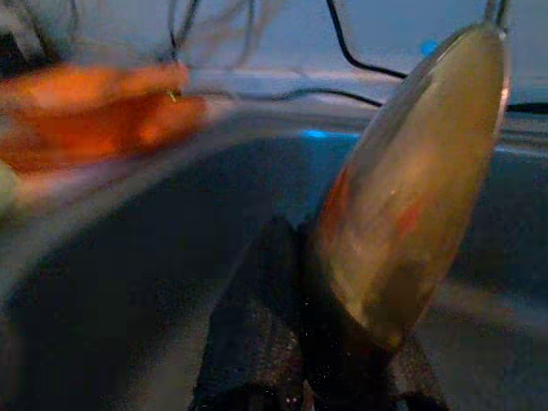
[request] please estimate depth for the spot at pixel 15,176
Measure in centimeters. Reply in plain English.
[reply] The camera is separated from the spot at pixel 15,176 by 27.8 cm.
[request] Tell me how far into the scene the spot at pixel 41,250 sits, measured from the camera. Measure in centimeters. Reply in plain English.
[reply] The depth of the spot at pixel 41,250 is 22.0 cm.
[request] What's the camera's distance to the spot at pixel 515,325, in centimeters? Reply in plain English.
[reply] As far as I can tell, the spot at pixel 515,325 is 34.5 cm from the camera.
